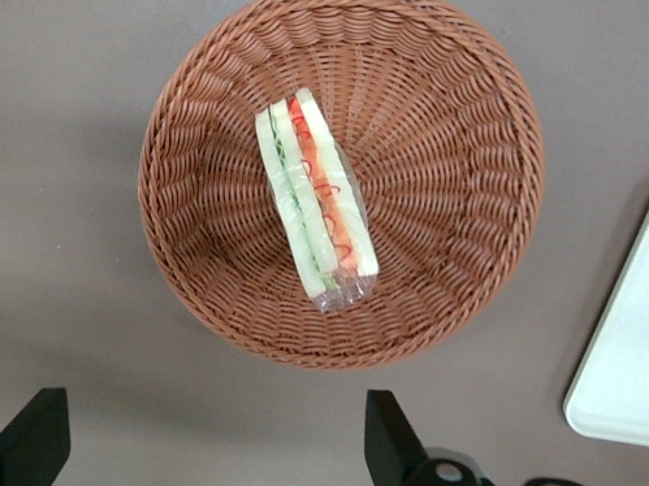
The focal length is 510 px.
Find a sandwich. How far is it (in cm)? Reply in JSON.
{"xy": [314, 203], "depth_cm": 32.5}
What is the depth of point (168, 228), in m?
0.392
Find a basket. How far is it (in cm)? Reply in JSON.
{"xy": [450, 86], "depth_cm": 37.3}
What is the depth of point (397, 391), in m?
0.490
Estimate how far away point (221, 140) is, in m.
0.400
